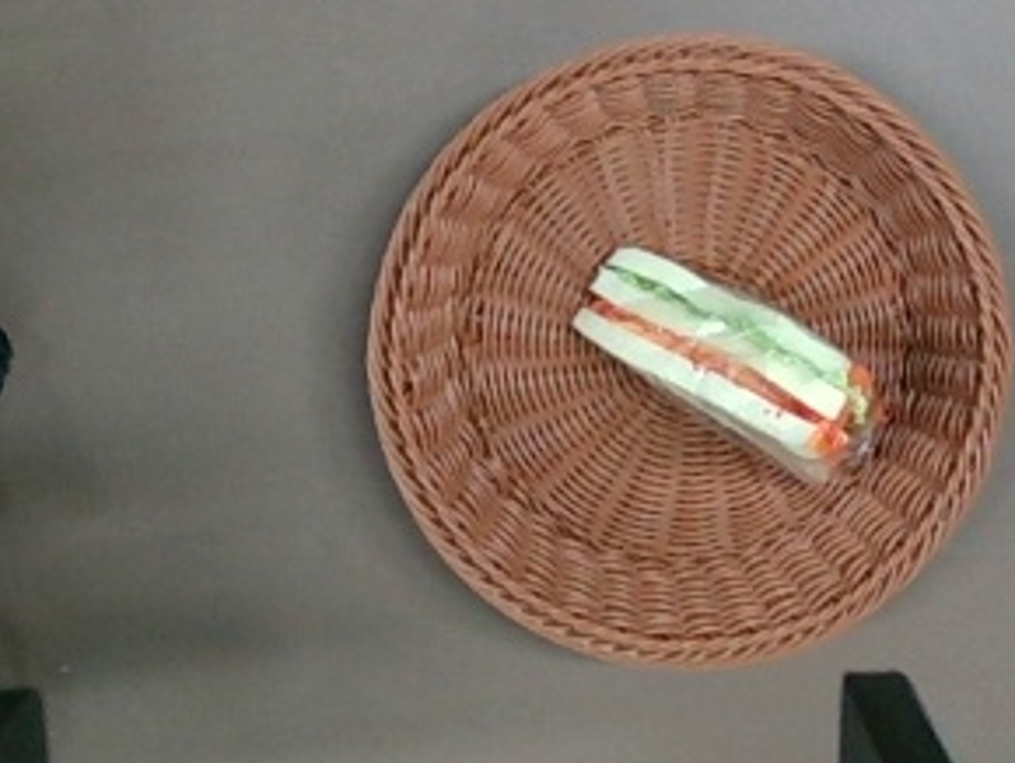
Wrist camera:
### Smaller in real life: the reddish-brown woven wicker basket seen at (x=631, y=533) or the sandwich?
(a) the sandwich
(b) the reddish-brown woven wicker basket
(a)

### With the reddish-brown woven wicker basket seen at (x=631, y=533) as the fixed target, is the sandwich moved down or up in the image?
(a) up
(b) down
(b)

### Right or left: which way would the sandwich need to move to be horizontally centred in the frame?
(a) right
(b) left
(b)

